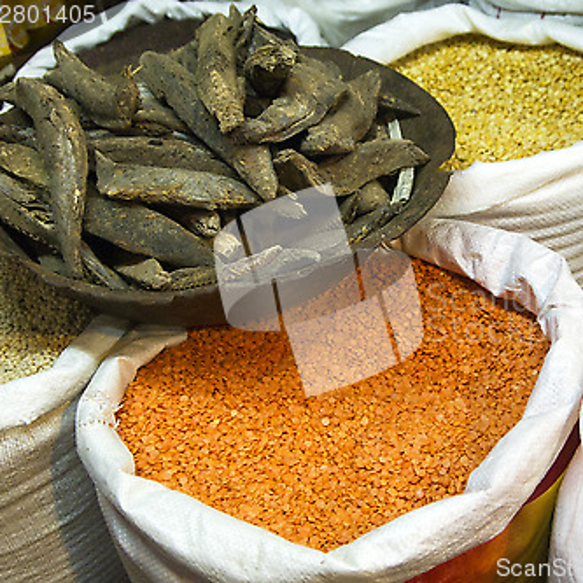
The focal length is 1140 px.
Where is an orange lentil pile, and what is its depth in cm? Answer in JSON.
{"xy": [342, 433], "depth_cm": 96.4}
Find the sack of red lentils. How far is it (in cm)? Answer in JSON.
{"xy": [351, 445], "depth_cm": 95.5}
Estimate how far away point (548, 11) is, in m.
1.30
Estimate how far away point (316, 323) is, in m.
1.04
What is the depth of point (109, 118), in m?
0.97
